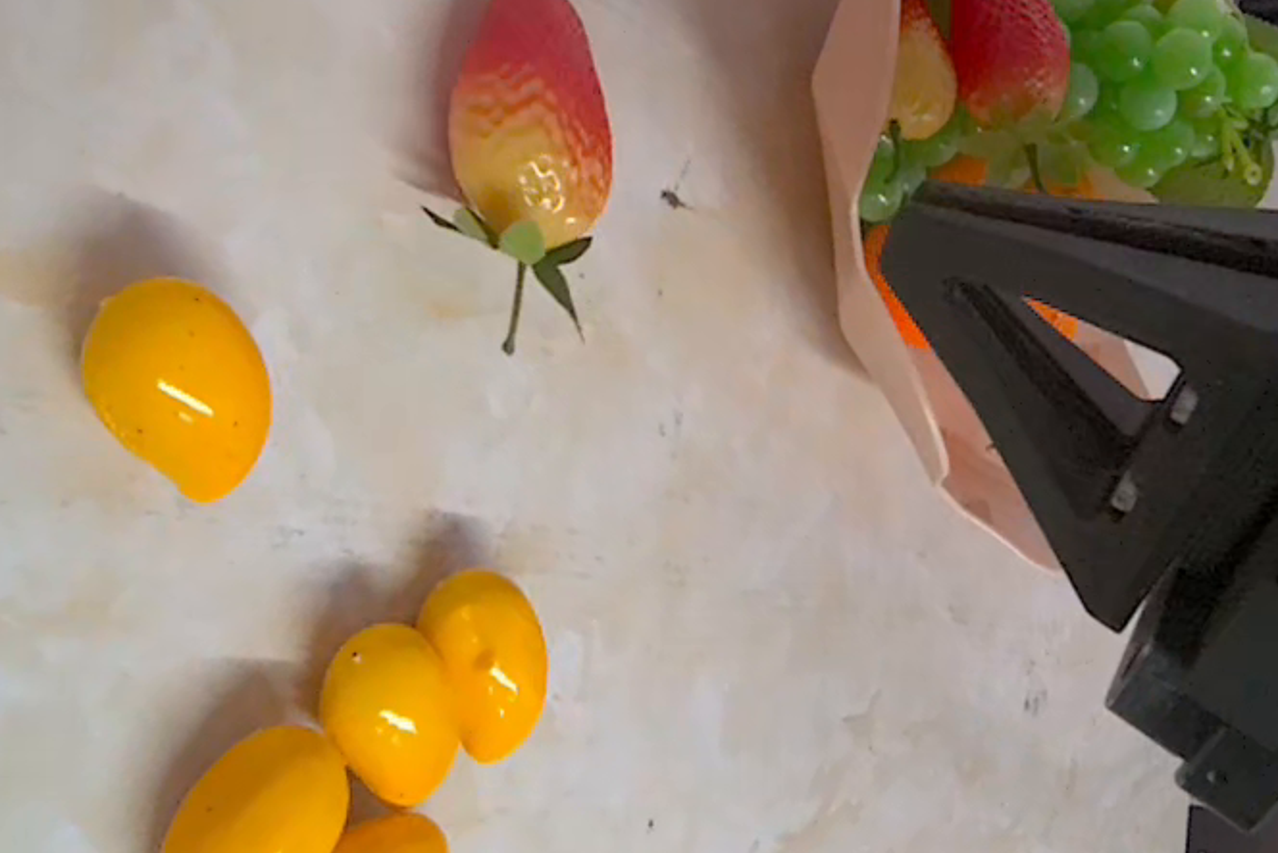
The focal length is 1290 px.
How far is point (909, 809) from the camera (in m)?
0.474
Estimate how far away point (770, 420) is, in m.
0.392
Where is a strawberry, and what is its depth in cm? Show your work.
Position in the image: (528, 120)
Opposite edges: (448, 149), (610, 176)
Span in pixels = √((610 − 448)² + (176 − 149)²) = 164 px
Physical span ≈ 3.5 cm
Distance from the camera = focal length × physical span / span in pixels = 1290 × 3.5 / 164 = 27.5 cm
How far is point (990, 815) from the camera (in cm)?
53.0
